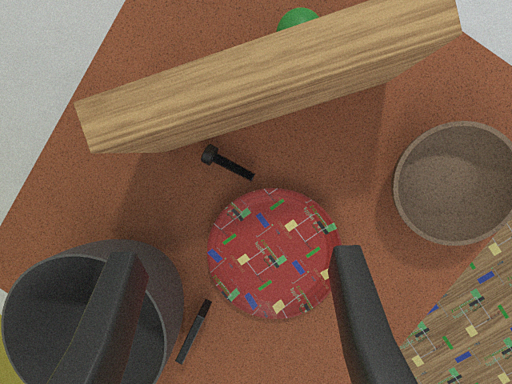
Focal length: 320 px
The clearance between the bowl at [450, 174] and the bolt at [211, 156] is 11.9 centimetres.
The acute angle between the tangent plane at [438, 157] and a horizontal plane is 0 degrees.
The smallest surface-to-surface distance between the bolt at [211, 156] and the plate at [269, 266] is 0.9 centimetres.
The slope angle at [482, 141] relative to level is 64 degrees.
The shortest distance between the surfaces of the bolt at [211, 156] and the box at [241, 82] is 0.6 centimetres.
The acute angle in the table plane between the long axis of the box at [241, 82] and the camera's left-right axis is 17 degrees.
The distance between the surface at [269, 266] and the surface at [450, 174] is 18.8 centimetres.
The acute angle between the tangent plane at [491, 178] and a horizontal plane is 53 degrees.
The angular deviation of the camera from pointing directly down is 9 degrees.
